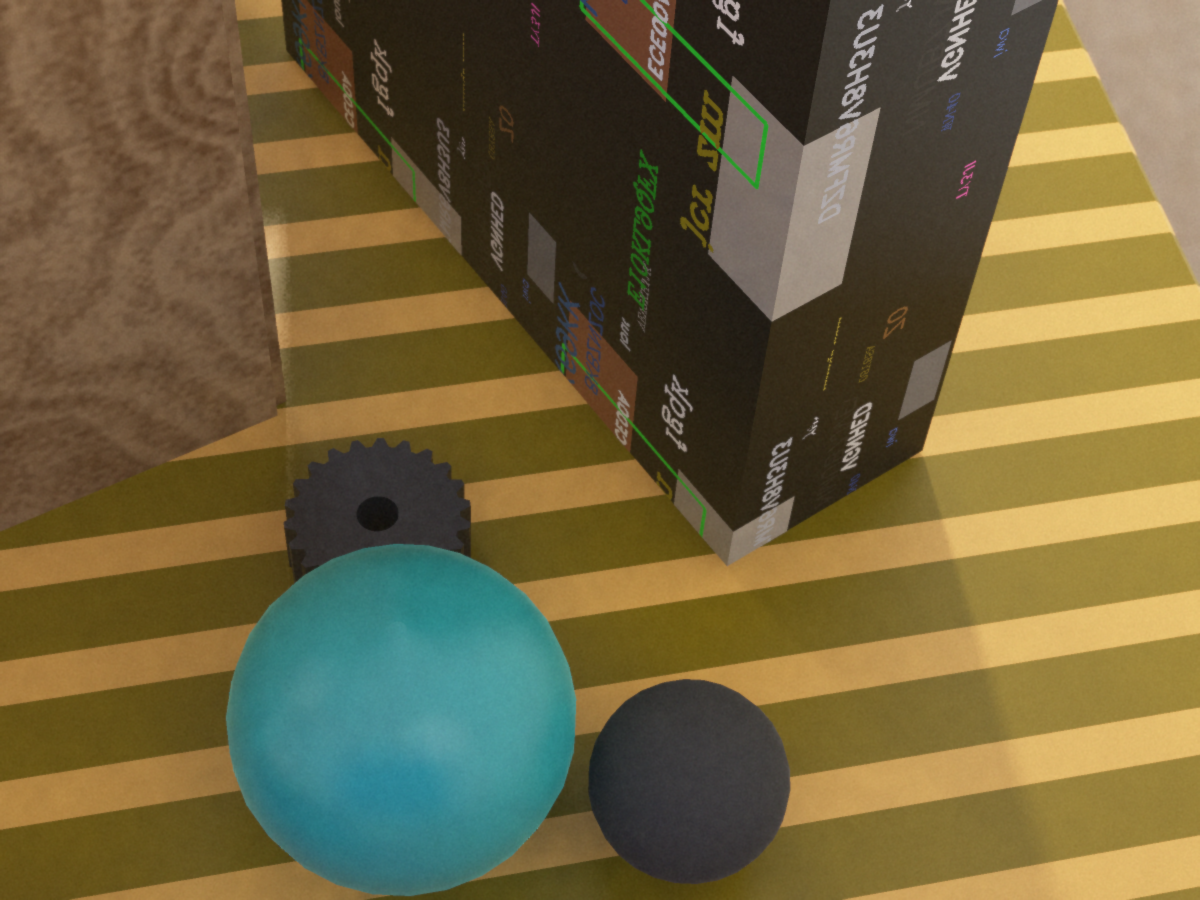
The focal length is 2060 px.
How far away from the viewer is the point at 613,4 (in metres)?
0.38

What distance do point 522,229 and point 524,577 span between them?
7.9cm

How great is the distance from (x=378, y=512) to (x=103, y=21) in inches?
5.18

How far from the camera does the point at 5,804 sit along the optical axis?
1.371ft

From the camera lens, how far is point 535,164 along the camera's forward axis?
445 millimetres

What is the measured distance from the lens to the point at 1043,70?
55.5cm

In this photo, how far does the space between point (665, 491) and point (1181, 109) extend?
1.986ft

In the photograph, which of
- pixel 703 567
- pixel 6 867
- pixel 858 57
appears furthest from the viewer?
pixel 703 567

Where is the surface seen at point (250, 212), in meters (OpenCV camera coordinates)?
(-0.072, -0.049, 0.424)

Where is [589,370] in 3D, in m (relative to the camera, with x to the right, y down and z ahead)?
(-0.002, -0.018, 0.472)

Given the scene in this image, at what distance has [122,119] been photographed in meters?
0.38

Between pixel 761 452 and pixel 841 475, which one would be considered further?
pixel 841 475

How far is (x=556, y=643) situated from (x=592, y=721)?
0.158 feet

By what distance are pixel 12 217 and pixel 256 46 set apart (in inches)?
6.81

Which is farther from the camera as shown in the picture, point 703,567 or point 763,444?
point 703,567

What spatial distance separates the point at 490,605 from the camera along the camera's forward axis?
37.9 cm

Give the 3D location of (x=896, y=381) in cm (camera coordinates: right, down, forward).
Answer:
(6.4, -1.5, 44.2)

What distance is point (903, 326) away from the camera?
42.4 centimetres

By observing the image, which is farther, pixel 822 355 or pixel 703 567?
pixel 703 567

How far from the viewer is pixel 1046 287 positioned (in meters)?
0.51

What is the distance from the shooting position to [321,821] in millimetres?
369

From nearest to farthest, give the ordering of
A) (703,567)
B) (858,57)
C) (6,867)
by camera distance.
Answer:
(858,57)
(6,867)
(703,567)

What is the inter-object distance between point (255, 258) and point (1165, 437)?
216 mm
